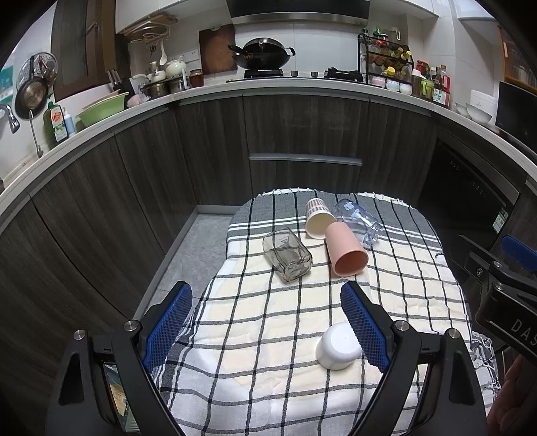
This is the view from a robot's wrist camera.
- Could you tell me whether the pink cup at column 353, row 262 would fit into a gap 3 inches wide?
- yes
